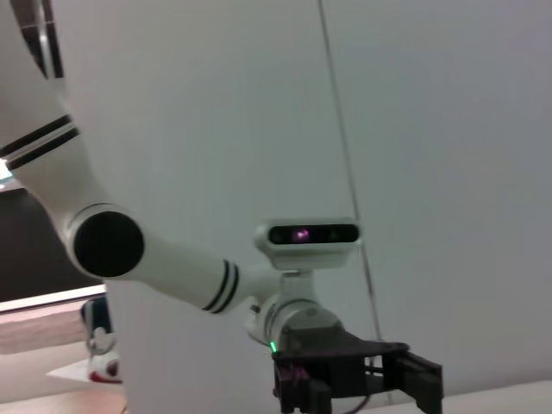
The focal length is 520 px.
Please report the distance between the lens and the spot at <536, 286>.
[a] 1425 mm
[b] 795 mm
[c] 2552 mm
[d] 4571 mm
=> b
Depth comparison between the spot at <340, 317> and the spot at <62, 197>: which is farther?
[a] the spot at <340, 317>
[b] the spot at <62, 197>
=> a
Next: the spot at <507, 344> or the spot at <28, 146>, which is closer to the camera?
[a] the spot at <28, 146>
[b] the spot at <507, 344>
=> a
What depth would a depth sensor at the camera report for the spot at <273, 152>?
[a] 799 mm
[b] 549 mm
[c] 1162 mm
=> a
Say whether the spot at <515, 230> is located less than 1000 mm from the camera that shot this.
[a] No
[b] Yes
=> b
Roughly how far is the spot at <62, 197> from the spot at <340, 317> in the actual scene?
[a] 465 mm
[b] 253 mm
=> a
